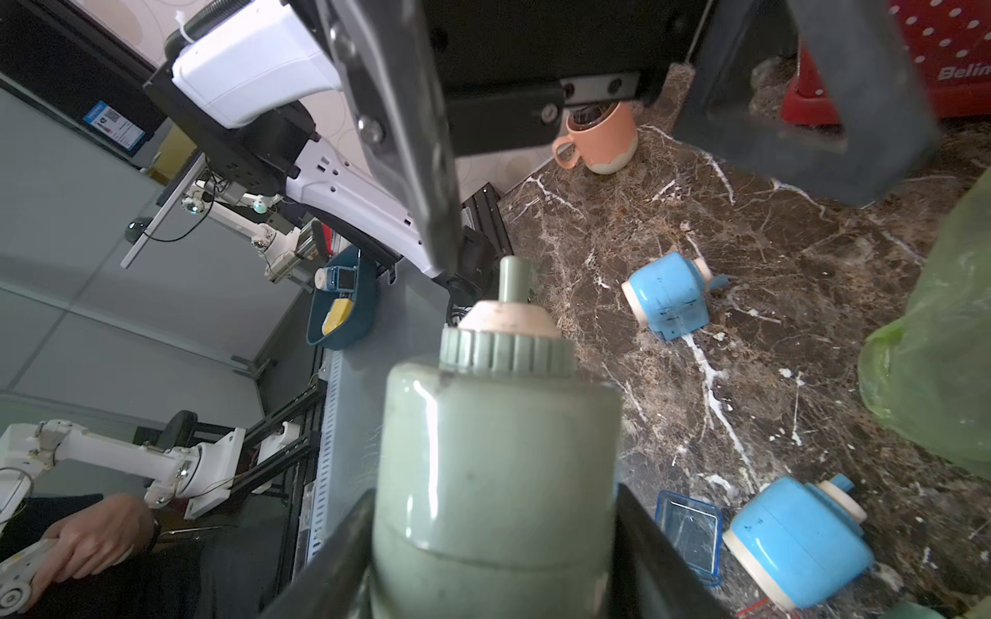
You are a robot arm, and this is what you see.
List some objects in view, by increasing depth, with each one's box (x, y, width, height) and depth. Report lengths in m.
blue bottle: [723, 475, 151, 136]; 0.220 m
clear blue plastic container: [655, 491, 68, 97]; 0.318 m
blue bottle: [621, 252, 107, 89]; 0.345 m
orange mug: [552, 102, 86, 72]; 0.520 m
blue plastic bin: [307, 246, 70, 104]; 0.749 m
yellow sponge: [322, 298, 32, 38]; 0.772 m

